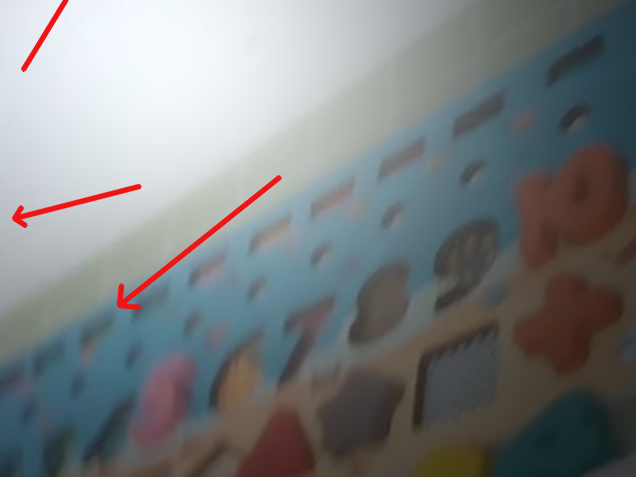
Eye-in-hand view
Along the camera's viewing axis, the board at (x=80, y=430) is 656 mm out.
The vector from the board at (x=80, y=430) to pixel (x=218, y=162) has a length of 157 mm.
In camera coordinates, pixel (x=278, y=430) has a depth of 530 mm.
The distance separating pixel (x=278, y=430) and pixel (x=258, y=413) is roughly 26 mm.
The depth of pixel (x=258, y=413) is 555 mm.
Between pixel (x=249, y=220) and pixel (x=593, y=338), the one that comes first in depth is pixel (x=593, y=338).
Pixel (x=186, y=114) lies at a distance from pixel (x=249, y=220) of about 78 mm.
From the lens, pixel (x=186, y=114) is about 717 mm away.
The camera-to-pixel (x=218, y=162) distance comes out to 732 mm.
